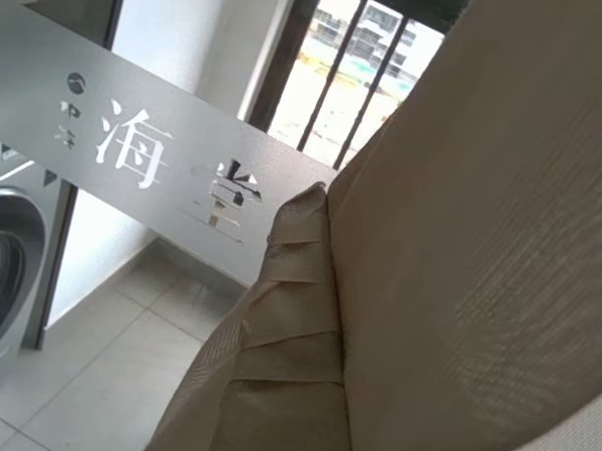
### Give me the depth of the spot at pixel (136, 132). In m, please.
0.300 m

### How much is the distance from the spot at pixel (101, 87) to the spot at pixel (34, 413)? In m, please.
1.467 m

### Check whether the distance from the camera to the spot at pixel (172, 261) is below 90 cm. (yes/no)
No

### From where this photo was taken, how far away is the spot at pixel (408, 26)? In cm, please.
177.3 cm

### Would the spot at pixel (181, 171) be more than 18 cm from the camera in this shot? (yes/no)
Yes

